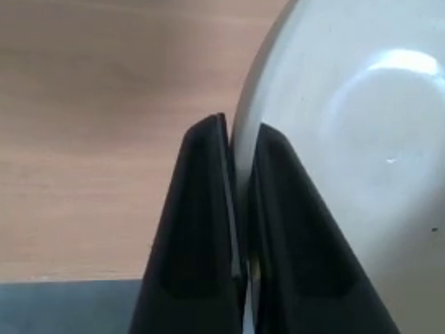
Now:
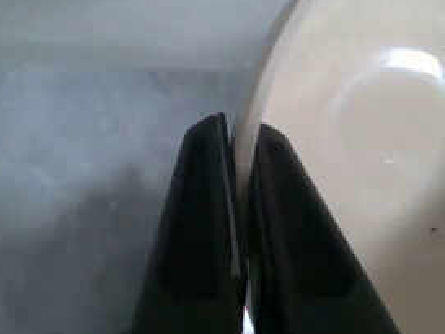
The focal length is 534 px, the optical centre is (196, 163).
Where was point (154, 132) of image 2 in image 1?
[109, 284]
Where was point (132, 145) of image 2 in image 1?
[91, 296]
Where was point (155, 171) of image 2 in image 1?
[111, 316]
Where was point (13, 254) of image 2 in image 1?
out of view
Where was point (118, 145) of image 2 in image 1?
[79, 296]
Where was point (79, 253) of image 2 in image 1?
out of view
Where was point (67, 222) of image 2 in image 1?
out of view
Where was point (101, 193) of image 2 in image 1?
out of view
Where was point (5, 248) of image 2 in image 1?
out of view
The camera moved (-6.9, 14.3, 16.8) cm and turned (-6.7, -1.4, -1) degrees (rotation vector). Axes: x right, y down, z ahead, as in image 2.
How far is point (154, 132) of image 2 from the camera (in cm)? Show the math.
In image 1: (109, 284)
Lens distortion: small
Corrected for the turn = (109, 284) rotated by (6.7, 1.4, 1) degrees = (122, 218)
Shift in y = 218 - 132 = 86 px
Pixels from centre = 218 - 163 = 55 px
Depth = (focal length * move down - pixels from centre * move ahead) / shift = (534 * 14.3 - 55 * 16.8) / 86 = (7636.2 - 924) / 86 = 6712.2 / 86 = 78.0 cm
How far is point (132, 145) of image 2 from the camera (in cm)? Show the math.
In image 1: (91, 296)
Lens distortion: small
Corrected for the turn = (91, 296) rotated by (6.7, 1.4, 1) degrees = (105, 229)
Shift in y = 229 - 145 = 84 px
Pixels from centre = 229 - 163 = 66 px
Depth = (focal length * move down - pixels from centre * move ahead) / shift = (534 * 14.3 - 66 * 16.8) / 84 = (7636.2 - 1108.8) / 84 = 6527.4 / 84 = 77.7 cm
